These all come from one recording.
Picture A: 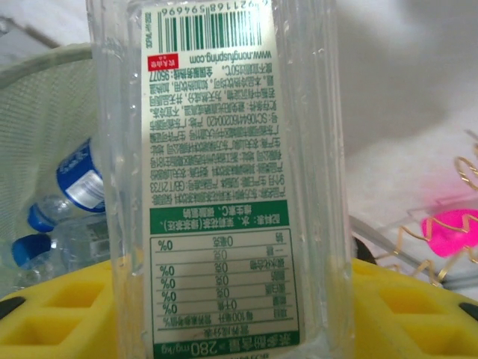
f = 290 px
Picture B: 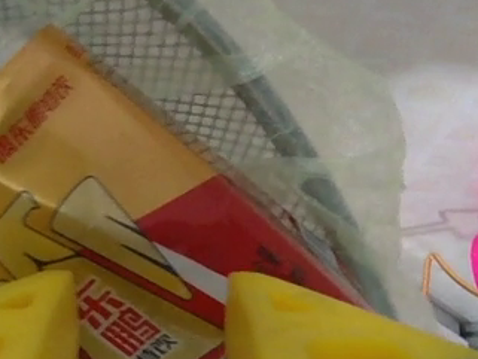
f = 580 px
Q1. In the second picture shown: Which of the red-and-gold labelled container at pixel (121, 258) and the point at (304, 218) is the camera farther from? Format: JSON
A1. {"result": "point at (304, 218)"}

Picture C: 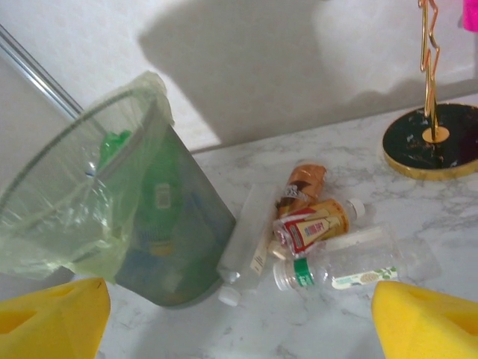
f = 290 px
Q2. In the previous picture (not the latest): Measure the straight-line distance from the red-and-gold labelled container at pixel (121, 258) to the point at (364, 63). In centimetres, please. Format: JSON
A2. {"result_cm": 36.0}

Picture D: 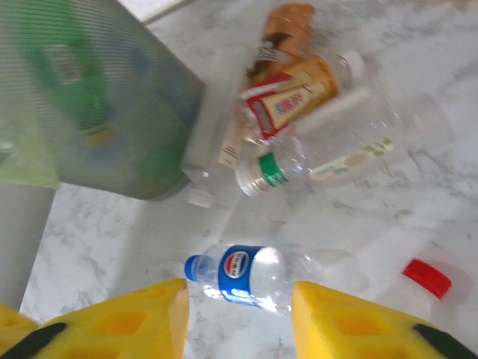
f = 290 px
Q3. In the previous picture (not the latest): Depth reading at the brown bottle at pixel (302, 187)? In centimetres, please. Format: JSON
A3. {"result_cm": 46.7}

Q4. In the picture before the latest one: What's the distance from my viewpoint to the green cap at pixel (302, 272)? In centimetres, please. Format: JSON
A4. {"result_cm": 38.3}

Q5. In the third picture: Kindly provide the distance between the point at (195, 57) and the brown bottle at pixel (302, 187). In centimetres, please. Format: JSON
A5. {"result_cm": 35.8}

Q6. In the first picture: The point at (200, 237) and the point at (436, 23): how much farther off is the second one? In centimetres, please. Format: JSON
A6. {"result_cm": 27.7}

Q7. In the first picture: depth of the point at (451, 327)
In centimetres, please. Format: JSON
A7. {"result_cm": 5.7}

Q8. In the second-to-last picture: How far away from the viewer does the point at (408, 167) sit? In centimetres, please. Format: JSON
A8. {"result_cm": 44.3}

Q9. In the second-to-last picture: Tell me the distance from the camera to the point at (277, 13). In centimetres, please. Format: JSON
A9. {"result_cm": 50.4}

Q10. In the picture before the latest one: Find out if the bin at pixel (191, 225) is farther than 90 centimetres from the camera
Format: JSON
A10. {"result": false}

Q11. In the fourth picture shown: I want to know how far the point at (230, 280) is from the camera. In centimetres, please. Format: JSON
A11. {"result_cm": 27.0}

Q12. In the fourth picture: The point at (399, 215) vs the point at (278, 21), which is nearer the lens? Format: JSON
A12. {"result": "point at (399, 215)"}

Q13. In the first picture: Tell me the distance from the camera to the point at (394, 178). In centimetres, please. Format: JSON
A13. {"result_cm": 56.5}

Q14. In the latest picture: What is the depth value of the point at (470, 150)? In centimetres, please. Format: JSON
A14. {"result_cm": 24.3}

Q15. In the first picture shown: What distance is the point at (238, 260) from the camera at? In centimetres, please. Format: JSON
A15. {"result_cm": 7.1}

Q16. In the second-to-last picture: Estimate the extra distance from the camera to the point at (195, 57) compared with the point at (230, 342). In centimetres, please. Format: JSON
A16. {"result_cm": 19.5}

